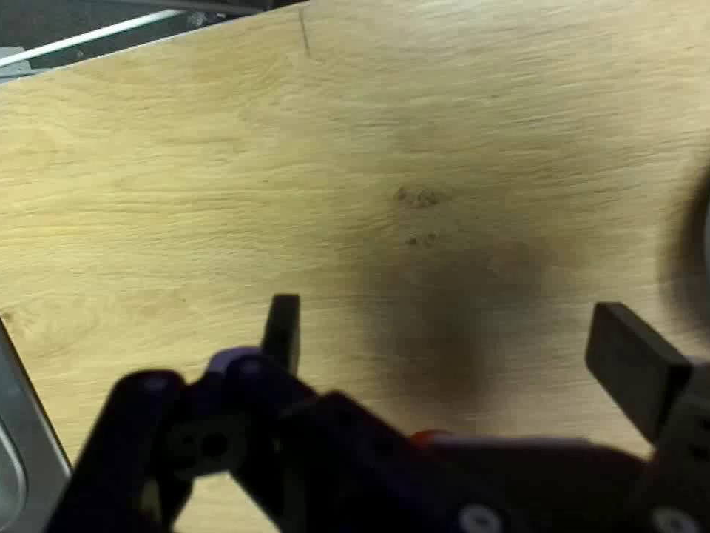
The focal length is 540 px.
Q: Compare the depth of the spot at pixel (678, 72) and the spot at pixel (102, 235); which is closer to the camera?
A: That's the spot at pixel (678, 72).
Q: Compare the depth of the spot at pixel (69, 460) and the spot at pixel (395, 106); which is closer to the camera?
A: That's the spot at pixel (395, 106).
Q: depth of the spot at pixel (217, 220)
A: 0.354m.
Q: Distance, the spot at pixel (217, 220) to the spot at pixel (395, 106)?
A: Best guess: 0.136m.
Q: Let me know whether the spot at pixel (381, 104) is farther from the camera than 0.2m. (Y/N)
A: Y.
